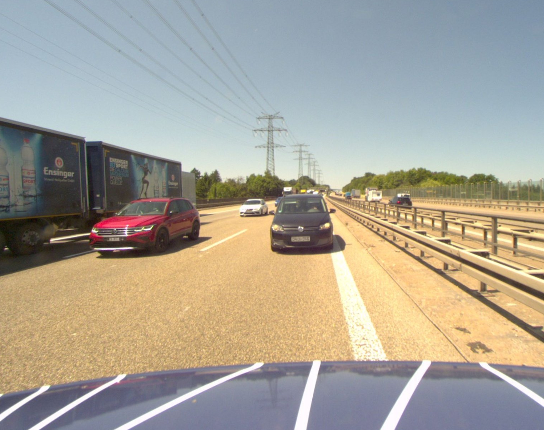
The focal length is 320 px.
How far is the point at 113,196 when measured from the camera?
14726mm

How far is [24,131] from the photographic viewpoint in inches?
422

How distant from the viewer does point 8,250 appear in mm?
10515

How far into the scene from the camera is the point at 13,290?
23.8 feet

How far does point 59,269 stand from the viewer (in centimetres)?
925

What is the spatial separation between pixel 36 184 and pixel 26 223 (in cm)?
121

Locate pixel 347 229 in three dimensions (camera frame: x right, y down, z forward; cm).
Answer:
(370, 66, 1512)

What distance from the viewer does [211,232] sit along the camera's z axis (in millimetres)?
16275

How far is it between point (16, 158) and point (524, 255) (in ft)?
46.4

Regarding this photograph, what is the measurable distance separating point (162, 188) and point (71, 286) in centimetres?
1213

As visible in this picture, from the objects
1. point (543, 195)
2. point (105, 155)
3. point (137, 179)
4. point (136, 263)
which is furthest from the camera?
point (543, 195)

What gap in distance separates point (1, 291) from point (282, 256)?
5.89 meters

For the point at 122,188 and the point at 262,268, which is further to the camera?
the point at 122,188

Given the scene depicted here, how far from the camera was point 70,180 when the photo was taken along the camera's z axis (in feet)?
40.9

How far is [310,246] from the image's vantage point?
8.84m

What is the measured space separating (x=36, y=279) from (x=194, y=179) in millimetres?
24940

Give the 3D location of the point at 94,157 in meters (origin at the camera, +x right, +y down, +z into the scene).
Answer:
(-6.85, -2.31, 13.91)

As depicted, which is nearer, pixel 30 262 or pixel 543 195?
pixel 30 262

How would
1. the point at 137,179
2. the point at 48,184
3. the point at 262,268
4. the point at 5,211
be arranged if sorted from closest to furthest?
the point at 262,268
the point at 5,211
the point at 48,184
the point at 137,179

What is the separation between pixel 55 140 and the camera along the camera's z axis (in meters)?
11.8

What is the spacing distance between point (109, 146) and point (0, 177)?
4885mm

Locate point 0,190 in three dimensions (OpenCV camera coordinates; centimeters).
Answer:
(-720, -71, 995)

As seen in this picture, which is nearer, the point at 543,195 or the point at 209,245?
the point at 209,245
